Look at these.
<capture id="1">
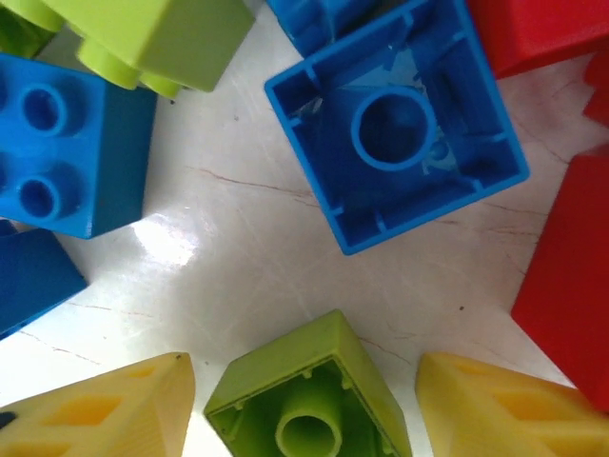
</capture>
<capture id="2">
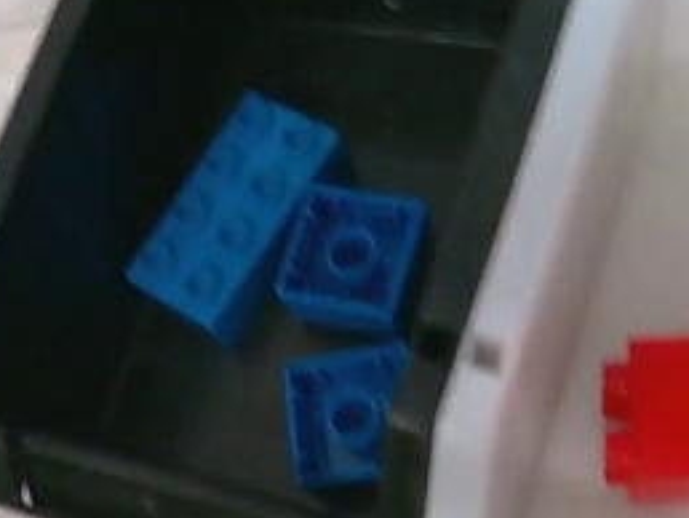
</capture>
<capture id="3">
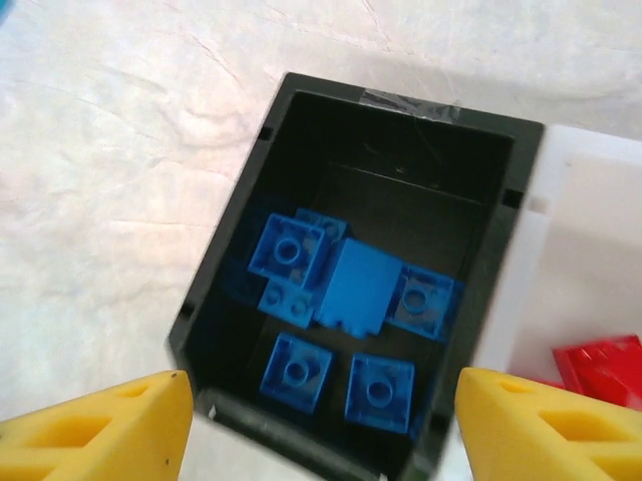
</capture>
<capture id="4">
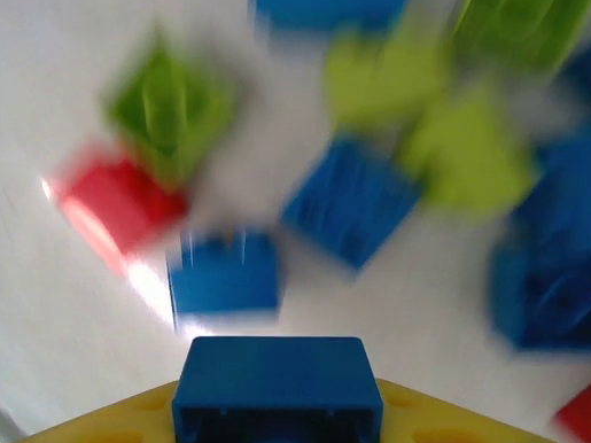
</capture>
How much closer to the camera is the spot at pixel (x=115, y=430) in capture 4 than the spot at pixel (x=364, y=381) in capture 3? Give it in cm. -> 13.5 cm
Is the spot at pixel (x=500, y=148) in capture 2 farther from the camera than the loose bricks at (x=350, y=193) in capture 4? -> Yes
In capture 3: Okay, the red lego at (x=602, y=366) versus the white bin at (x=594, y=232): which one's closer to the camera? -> The red lego
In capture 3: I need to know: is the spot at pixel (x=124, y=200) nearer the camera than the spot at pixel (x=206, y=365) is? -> No
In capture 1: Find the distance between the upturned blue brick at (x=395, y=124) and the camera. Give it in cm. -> 6.7 cm
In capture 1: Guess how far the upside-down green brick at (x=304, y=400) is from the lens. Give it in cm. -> 7.8 cm
